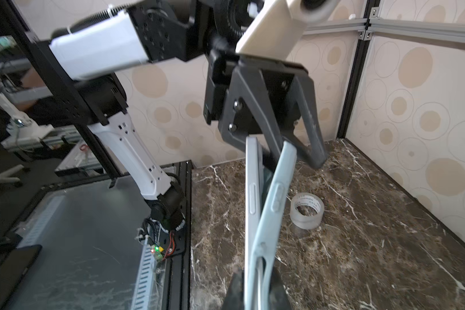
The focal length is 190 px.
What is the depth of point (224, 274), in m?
0.484
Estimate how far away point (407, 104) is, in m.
0.622
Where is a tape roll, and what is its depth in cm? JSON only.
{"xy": [305, 198], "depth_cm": 60.5}
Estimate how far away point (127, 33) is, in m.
0.229
